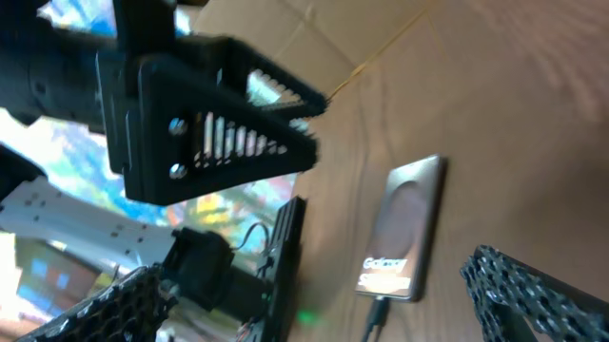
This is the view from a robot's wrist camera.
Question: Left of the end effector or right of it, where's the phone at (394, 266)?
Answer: Right.

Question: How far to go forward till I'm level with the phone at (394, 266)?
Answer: 16 cm.

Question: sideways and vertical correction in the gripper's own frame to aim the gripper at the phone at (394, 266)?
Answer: 9 cm right, 14 cm down.

